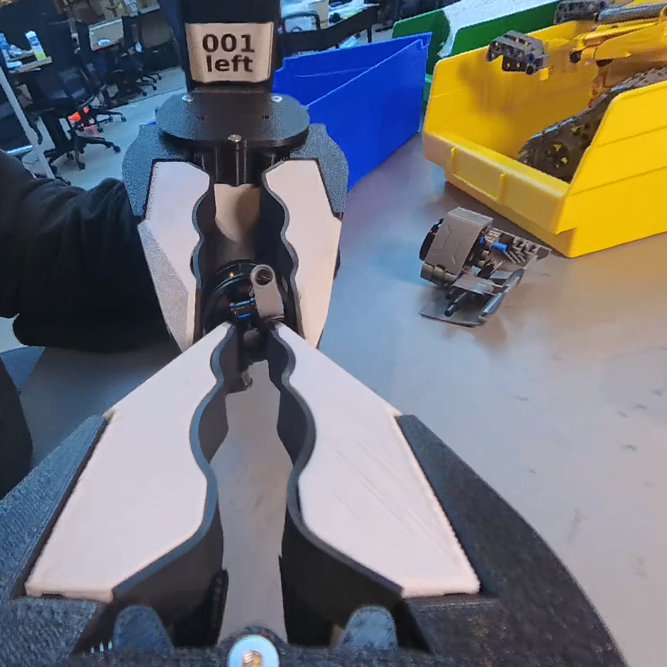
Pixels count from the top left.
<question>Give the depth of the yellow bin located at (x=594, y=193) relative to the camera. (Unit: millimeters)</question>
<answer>roughly 313mm</answer>
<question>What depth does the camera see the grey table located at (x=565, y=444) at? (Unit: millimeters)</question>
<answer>roughly 223mm</answer>
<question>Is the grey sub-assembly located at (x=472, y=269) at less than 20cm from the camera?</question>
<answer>no</answer>
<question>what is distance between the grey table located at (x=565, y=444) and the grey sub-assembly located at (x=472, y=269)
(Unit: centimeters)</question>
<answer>roughly 14.1cm</answer>
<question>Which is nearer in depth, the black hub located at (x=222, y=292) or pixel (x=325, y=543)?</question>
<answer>pixel (x=325, y=543)</answer>
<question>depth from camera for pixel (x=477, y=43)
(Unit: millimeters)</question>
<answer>roughly 575mm</answer>
